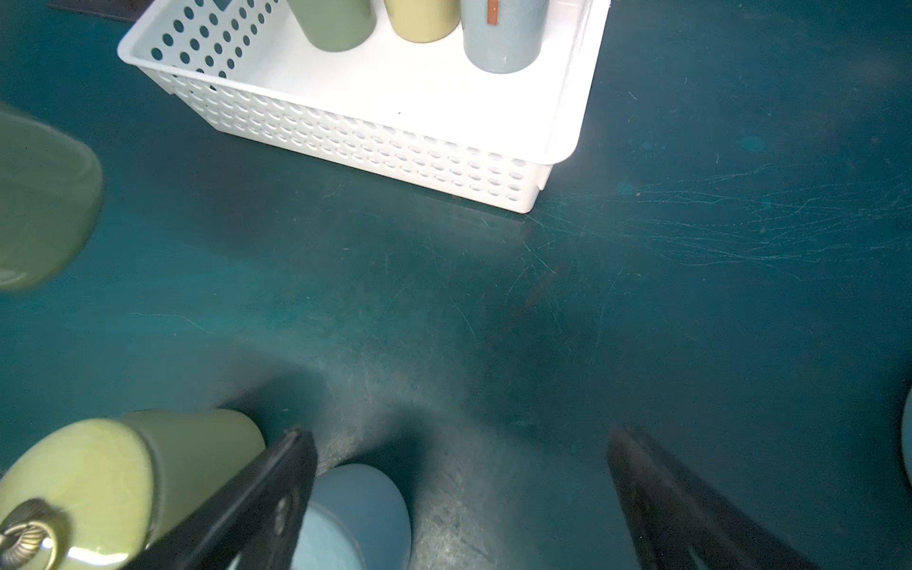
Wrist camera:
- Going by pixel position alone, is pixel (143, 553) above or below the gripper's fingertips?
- Below
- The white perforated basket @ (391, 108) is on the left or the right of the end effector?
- Left
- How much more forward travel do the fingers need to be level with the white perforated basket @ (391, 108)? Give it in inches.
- ~11 inches
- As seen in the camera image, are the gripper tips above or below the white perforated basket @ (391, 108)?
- Below
